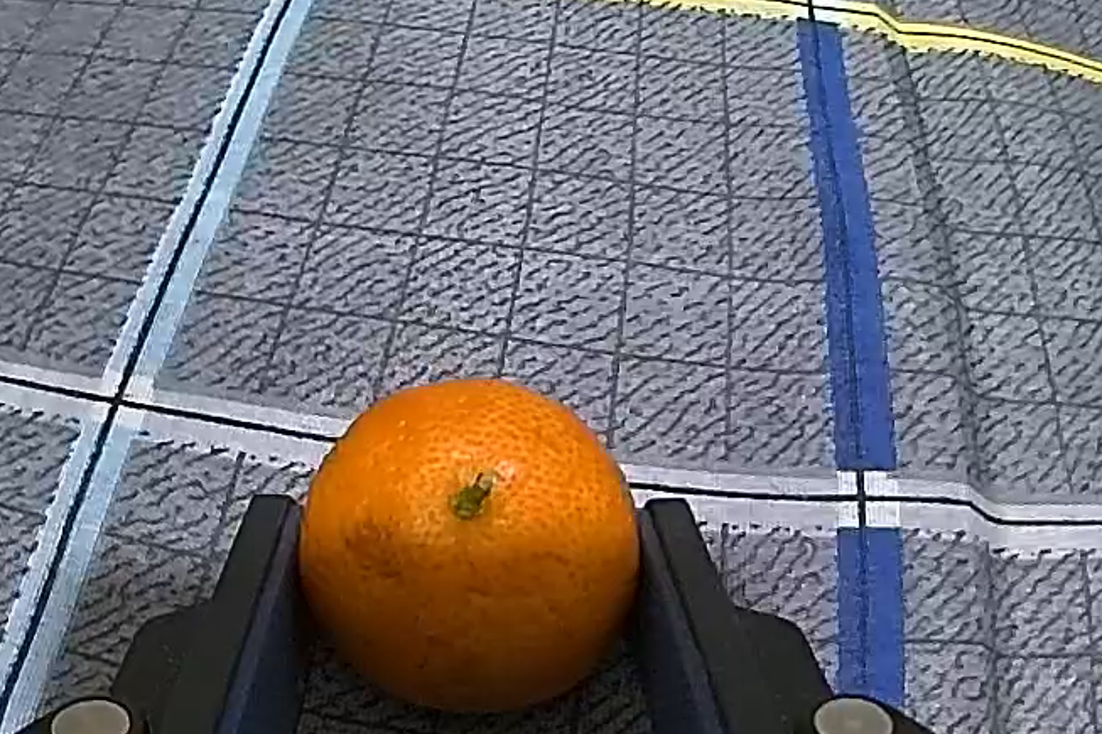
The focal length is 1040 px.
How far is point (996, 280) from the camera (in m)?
0.155
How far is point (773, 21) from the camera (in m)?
0.197
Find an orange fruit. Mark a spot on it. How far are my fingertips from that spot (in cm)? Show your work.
Where the fingertips would meet: at (471, 550), depth: about 12.9 cm
Orange fruit: at (466, 522), depth: about 10.1 cm
Forward = object depth - fingertip depth = 10.1 - 12.9 = -2.8 cm
Right of the fingertips: about -0.1 cm
Down from the fingertips: about -1.1 cm
Distance = sqrt(forward^2 + right^2 + down^2) = sqrt((-2.8)^2 + (-0.1)^2 + (-1.1)^2) = 3.0 cm
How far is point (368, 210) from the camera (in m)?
0.165
